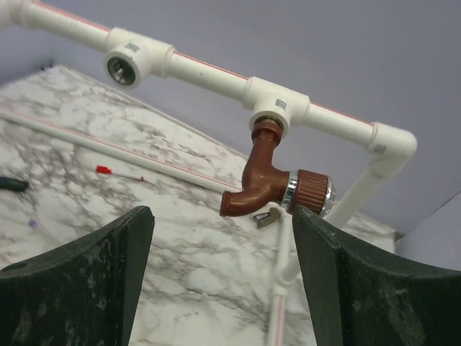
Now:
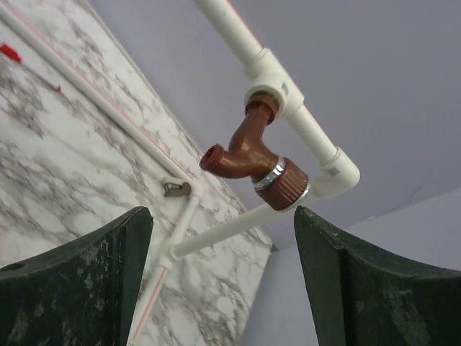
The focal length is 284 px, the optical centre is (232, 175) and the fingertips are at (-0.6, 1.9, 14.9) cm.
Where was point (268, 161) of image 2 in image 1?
[282, 181]
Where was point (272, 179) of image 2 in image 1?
[291, 196]
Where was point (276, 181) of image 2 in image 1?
[295, 197]
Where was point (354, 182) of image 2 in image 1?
[411, 149]
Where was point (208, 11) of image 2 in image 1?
[190, 78]
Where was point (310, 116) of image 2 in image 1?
[325, 109]
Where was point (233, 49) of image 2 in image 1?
[225, 94]
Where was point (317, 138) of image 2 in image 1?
[342, 125]
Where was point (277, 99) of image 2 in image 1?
[275, 117]
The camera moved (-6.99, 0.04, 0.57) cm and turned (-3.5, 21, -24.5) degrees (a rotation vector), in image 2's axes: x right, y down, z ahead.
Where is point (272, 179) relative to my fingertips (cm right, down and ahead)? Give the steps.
Same point in image 1: (291, 196)
Lens distortion: small
Corrected for the turn = (291, 196) rotated by (3.5, -21, 24.5) degrees = (178, 179)
Parallax in x = 178 - 272 = -94 px
Pixels from centre = 178 - 232 = -54 px
Depth = (focal length · move right - pixels from centre · move ahead) / parallax = (284 · (-6.99) - (-54) · 0.57) / (-94) = (-1985.16 - (-30.78)) / (-94) = -1954.38 / (-94) = 20.8 cm
Right of the camera = (x - centre x) · depth / focal length = (272 - 232) · 20.8 / 284 = 2.9 cm
Down from the camera = (y - centre y) · depth / focal length = (179 - 175) · 20.8 / 284 = 0.3 cm
From the fingertips = (right, down, depth) - fingertips = (2.9, 0.3, 20.8) - (-0.6, 1.9, 14.9) = (3.5, -1.6, 5.9) cm
Between the fingers? no
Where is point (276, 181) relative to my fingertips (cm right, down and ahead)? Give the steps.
Same point in image 1: (295, 197)
Lens distortion: small
Corrected for the turn = (295, 197) rotated by (3.5, -21, 24.5) degrees = (182, 182)
Parallax in x = 182 - 276 = -94 px
Pixels from centre = 182 - 232 = -50 px
Depth = (focal length · move right - pixels from centre · move ahead) / parallax = (284 · (-6.99) - (-50) · 0.57) / (-94) = (-1985.16 - (-28.5)) / (-94) = -1956.66 / (-94) = 20.8 cm
Right of the camera = (x - centre x) · depth / focal length = (276 - 232) · 20.8 / 284 = 3.2 cm
Down from the camera = (y - centre y) · depth / focal length = (181 - 175) · 20.8 / 284 = 0.4 cm
From the fingertips = (right, down, depth) - fingertips = (3.2, 0.4, 20.8) - (-0.6, 1.9, 14.9) = (3.8, -1.5, 5.9) cm
Between the fingers? no
